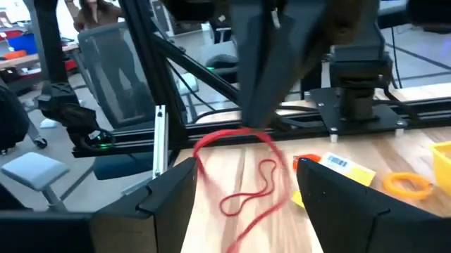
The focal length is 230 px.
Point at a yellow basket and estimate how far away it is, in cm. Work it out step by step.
Position in the image: (440, 148)
Edge pixels: (440, 143), (440, 187)
Span in pixels = 187 - 143 = 44 px
True span ≈ 5.6 cm
Distance = focal length × true span / span in pixels = 230 × 5.6 / 44 = 29.3 cm
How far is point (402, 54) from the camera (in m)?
3.250
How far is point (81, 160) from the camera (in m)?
2.290
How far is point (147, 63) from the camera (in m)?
0.408
